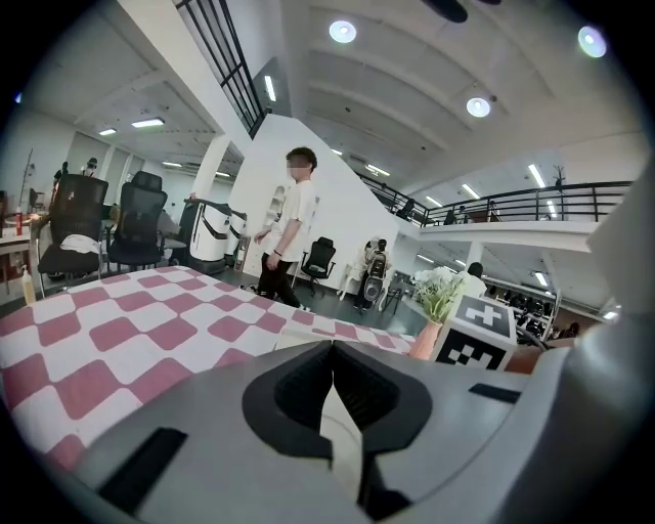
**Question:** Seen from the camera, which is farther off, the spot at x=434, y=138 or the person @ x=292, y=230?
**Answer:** It would be the spot at x=434, y=138.

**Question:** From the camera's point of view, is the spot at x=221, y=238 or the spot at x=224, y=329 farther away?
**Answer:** The spot at x=221, y=238, I'd say.

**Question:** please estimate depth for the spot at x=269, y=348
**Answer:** The camera is 29 centimetres from the spot at x=269, y=348.

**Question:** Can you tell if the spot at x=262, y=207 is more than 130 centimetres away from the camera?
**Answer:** yes

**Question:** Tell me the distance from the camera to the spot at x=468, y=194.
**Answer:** That's 522 centimetres.

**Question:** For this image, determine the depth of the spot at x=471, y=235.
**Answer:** Around 326 centimetres.

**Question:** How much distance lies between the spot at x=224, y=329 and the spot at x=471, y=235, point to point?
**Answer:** About 505 centimetres, straight-line.

